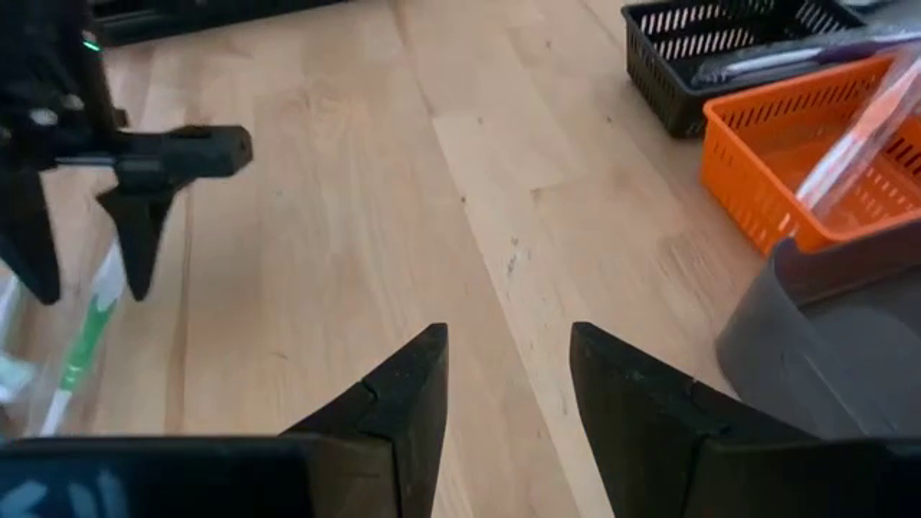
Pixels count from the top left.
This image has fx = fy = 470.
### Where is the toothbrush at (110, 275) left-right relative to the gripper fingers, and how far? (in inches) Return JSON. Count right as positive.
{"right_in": -9.6}

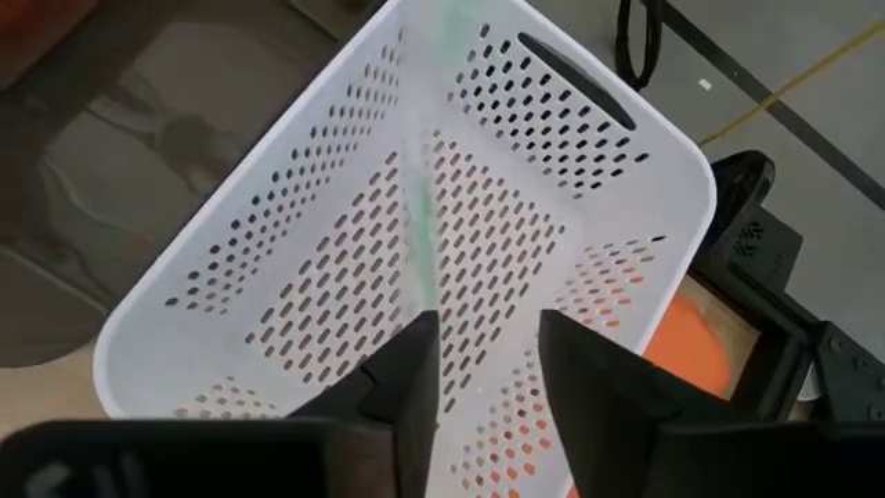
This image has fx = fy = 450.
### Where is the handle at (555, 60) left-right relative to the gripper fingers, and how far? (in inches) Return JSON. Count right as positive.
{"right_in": 1.4}

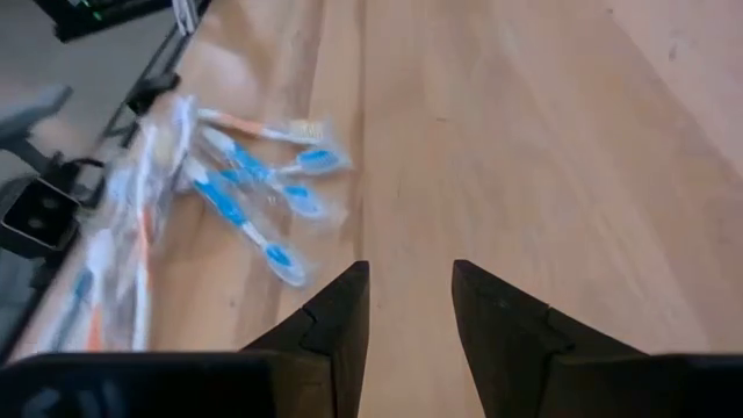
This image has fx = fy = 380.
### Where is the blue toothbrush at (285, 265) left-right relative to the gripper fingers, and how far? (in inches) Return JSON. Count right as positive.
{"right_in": -2.4}

